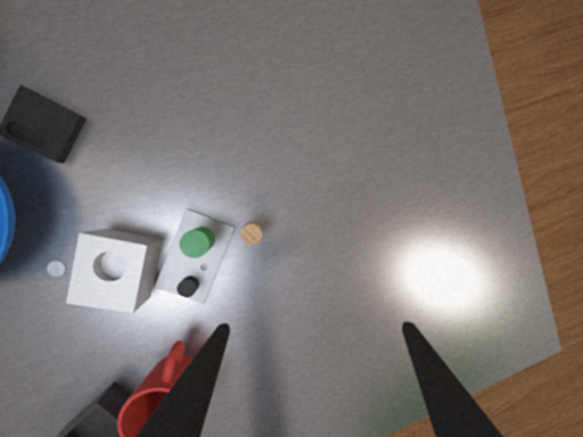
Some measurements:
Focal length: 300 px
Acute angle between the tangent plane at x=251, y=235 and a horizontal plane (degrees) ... 0°
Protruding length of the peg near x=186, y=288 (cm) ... 2.0 cm
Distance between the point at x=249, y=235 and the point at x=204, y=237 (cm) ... 4.8 cm
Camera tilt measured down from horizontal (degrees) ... 83°
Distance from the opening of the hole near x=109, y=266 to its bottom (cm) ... 1.7 cm
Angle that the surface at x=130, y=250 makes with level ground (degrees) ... 0°
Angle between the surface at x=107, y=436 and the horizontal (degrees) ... 0°
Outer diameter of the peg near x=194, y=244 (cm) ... 3.1 cm
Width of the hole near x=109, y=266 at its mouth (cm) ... 3.2 cm
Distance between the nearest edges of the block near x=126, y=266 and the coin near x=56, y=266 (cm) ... 3.3 cm
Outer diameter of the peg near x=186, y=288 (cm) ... 2.2 cm
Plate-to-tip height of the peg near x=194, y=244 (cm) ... 4.6 cm
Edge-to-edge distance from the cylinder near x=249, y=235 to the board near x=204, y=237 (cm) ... 1.0 cm
